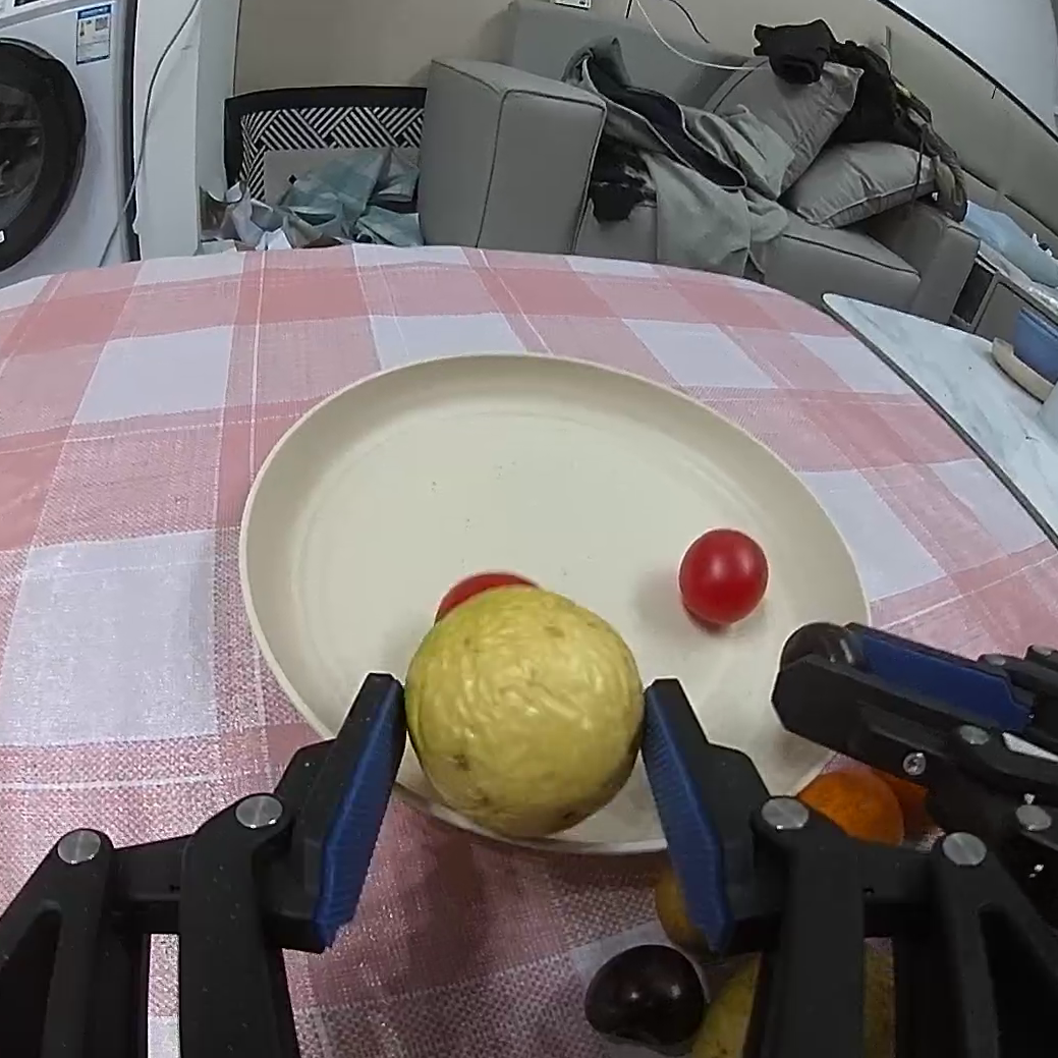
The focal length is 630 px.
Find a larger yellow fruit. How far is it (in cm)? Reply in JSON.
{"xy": [524, 688], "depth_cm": 10.1}
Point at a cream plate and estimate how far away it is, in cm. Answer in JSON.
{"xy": [580, 477], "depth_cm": 23.5}
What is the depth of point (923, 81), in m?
1.437
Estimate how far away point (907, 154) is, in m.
1.134
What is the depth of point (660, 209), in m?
0.999
